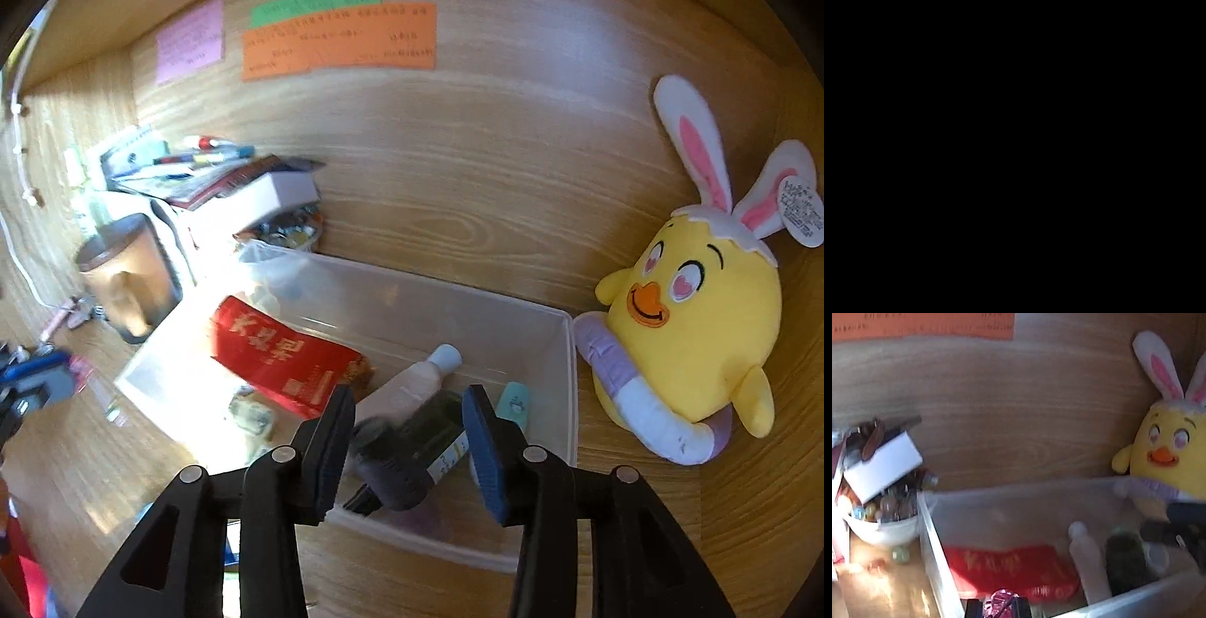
The distance between the camera and the yellow toy chick at x=1178, y=458 comes out to 14.7 inches.
From the viewpoint of this photo, the spot at x=892, y=442 is 10.9 inches away.
The spot at x=938, y=376 and the yellow toy chick at x=1178, y=458 are 12.1 inches apart.
The spot at x=938, y=376 appears at a camera distance of 13.3 inches.
The distance between the lens and the spot at x=1142, y=454 is 16.6 inches.
Going straight from the spot at x=1053, y=584 to the spot at x=892, y=442 covers 7.6 inches.
